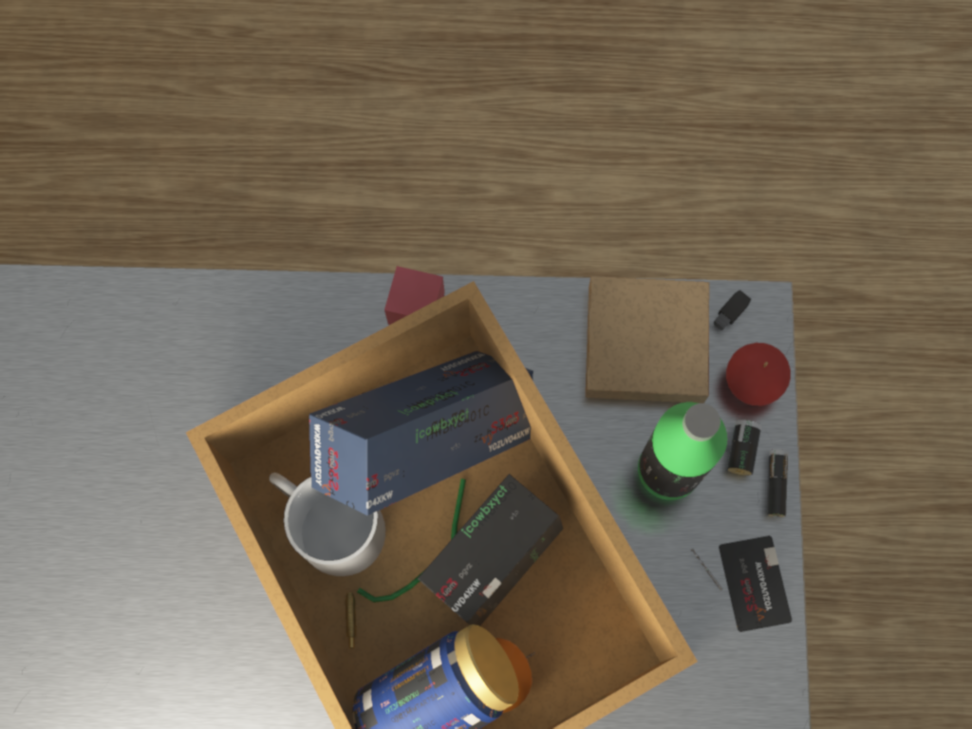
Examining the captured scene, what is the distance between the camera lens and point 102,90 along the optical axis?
2249 mm

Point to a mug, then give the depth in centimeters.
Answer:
[329, 530], 123.5 centimeters

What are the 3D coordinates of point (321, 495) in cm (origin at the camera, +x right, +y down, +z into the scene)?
(-16.1, 12.7, 122.8)

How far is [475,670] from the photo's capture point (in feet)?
3.46

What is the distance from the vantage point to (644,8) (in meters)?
2.29

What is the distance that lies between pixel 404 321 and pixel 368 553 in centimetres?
22.0

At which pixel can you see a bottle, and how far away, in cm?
[682, 450], 109.3 cm

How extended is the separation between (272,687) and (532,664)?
9.80 inches

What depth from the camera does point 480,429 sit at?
1161 mm

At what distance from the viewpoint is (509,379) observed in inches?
46.33

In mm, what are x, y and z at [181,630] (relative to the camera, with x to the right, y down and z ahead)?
(-294, 257, 1216)

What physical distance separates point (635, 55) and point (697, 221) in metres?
0.34

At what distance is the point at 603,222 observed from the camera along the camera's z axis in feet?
7.13

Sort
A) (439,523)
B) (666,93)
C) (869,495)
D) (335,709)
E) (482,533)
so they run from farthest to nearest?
(666,93), (869,495), (439,523), (482,533), (335,709)

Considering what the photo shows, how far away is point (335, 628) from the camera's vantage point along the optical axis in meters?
1.21

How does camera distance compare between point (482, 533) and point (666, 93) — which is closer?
point (482, 533)

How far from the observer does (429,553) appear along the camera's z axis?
123.2 centimetres

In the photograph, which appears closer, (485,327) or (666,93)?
(485,327)

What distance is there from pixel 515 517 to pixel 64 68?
4.953 ft
